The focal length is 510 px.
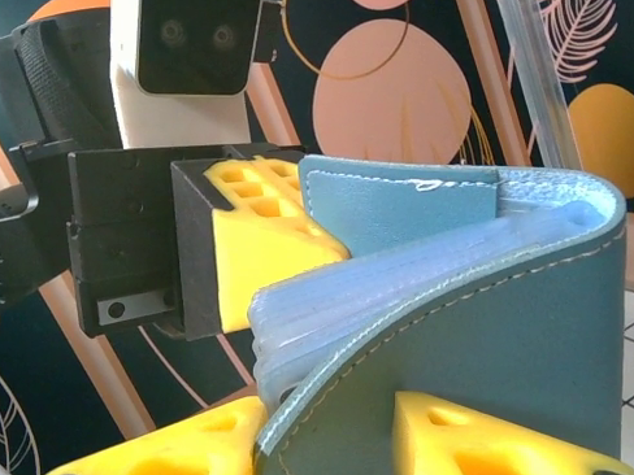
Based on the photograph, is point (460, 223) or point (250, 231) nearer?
point (460, 223)

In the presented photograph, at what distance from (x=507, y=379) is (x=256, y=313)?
0.046 metres

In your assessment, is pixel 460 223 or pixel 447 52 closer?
pixel 460 223

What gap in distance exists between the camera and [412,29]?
0.748 metres

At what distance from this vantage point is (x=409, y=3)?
74.1cm

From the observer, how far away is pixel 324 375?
0.263ft

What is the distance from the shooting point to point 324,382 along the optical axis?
80mm

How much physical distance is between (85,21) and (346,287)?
19.9 cm

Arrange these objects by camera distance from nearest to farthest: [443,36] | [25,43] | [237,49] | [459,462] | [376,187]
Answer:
[459,462] → [376,187] → [237,49] → [25,43] → [443,36]

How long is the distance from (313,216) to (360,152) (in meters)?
0.629

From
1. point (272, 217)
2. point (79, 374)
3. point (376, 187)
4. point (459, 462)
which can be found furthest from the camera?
point (79, 374)

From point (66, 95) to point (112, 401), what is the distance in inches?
22.58

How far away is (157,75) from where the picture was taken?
0.558ft

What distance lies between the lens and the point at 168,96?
0.585ft

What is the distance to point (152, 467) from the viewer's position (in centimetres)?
7.1

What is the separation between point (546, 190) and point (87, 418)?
0.737 m

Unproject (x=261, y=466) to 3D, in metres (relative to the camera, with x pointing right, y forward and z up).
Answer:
(-0.009, 0.079, -0.035)

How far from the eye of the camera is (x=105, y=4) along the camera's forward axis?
2.032 feet

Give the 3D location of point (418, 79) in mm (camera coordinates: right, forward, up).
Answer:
(153, 763, 236)

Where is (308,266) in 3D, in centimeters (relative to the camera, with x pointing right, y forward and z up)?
(-0.2, 13.3, -0.8)

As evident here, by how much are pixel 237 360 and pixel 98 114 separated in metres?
0.558

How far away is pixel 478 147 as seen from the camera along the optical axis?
808mm

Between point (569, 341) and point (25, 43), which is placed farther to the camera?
point (25, 43)
